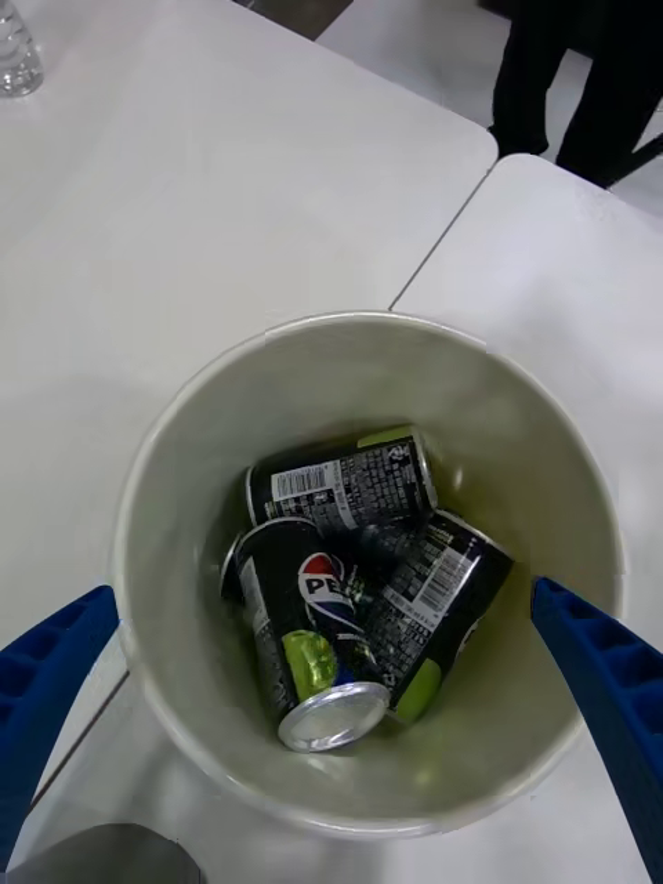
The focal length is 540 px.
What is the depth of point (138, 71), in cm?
61.2
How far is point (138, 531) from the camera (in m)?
0.220
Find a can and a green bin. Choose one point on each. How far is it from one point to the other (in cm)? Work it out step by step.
Can: at (322, 680), depth ~ 22.6 cm
Green bin: at (167, 455), depth ~ 23.7 cm
Offset in the image plane ~ 11.6 cm
Depth offset = 23.7 - 22.6 = 1.1 cm
Distance = sqrt(offset in the image plane**2 + depth offset**2) = sqrt(11.6**2 + 1.1**2) = 11.7 cm
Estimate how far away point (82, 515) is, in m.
0.440
